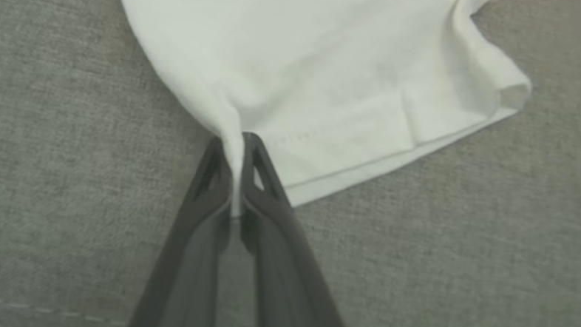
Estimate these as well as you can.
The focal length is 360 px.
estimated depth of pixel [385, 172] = 12 centimetres
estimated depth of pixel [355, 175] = 11 centimetres
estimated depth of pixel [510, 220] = 13 centimetres
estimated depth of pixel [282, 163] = 11 centimetres
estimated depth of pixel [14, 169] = 8 centimetres
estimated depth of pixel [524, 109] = 14 centimetres
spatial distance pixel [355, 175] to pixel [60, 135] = 8 centimetres
